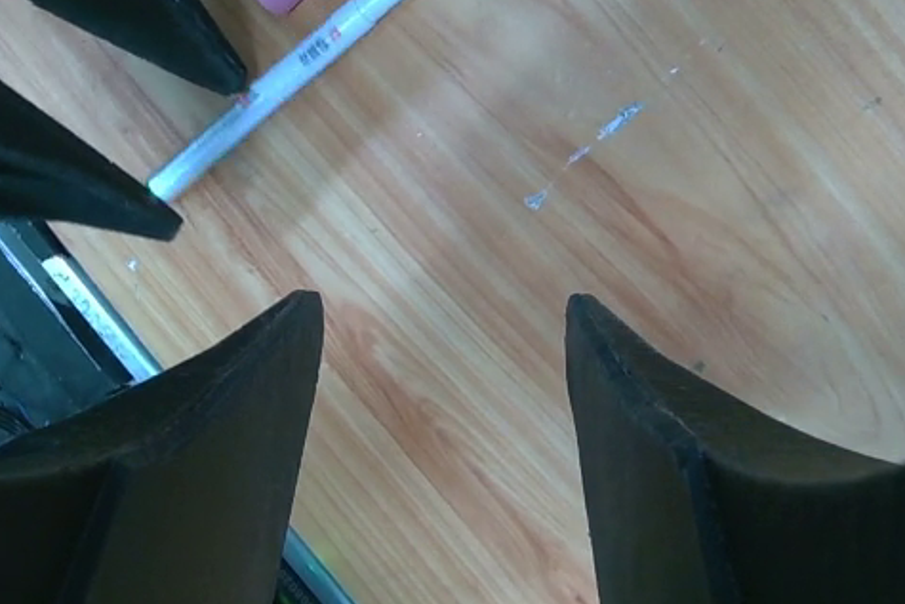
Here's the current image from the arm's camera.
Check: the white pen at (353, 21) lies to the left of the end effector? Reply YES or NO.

YES

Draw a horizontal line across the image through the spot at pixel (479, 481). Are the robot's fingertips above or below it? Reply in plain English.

In the image, the robot's fingertips are above the spot at pixel (479, 481).

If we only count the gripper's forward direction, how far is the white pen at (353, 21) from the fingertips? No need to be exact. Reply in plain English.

99 mm in the pointing direction.

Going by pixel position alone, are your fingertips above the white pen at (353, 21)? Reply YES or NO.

NO.

